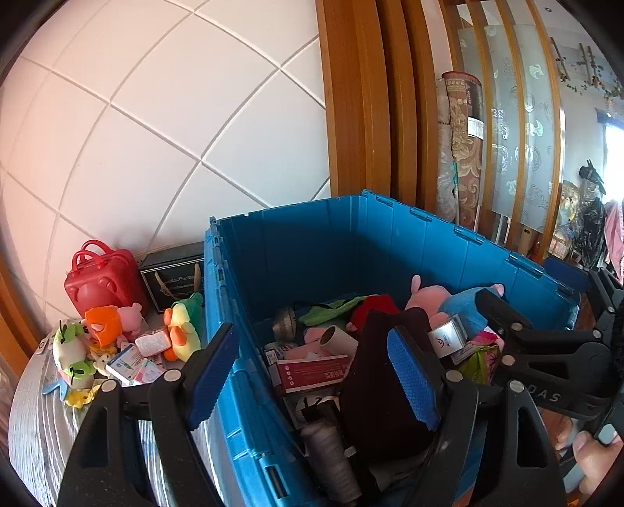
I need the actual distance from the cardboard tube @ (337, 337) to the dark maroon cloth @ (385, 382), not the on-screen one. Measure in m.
About 0.163 m, straight-line.
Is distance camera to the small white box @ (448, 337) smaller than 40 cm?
Yes.
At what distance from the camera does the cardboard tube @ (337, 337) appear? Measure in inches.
I'd estimate 15.4 in.
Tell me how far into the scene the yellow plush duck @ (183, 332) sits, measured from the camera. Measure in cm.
Looks like 47.9 cm.
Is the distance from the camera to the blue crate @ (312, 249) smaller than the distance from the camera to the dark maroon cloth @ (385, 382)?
No.
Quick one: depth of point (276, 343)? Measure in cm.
Depth: 53.2 cm.
